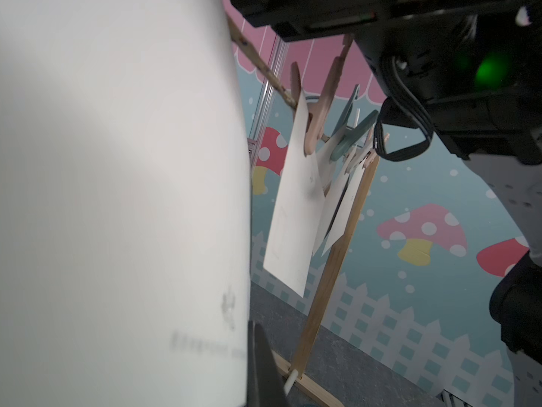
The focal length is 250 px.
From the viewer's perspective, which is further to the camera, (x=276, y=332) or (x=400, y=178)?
(x=400, y=178)

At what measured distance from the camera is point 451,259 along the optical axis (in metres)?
0.690

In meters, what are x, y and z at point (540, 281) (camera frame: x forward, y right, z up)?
(0.322, 0.303, -0.082)

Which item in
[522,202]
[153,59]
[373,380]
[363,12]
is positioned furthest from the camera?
[373,380]

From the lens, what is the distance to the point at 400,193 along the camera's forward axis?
730 mm

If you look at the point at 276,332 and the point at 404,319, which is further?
the point at 404,319

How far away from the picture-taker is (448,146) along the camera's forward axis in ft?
0.835

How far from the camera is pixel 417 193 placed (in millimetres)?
713

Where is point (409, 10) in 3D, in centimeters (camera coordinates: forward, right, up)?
(9.6, 5.0, 6.6)

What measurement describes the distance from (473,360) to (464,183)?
410mm

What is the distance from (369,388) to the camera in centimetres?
61.5

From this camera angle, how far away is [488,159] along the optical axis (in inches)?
9.10

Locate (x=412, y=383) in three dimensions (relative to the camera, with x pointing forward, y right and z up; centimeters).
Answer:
(68.8, 35.3, -42.5)

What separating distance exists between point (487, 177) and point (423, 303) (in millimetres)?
576

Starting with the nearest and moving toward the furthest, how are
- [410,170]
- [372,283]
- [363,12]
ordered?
1. [363,12]
2. [410,170]
3. [372,283]

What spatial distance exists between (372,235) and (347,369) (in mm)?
334

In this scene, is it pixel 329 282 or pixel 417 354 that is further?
pixel 417 354

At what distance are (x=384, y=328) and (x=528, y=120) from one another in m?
0.713

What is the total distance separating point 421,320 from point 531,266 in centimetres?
45.6

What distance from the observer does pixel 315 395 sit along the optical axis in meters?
0.524

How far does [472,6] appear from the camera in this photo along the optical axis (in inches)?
3.53

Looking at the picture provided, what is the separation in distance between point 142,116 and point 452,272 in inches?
32.33

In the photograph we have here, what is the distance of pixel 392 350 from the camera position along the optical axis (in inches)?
29.73
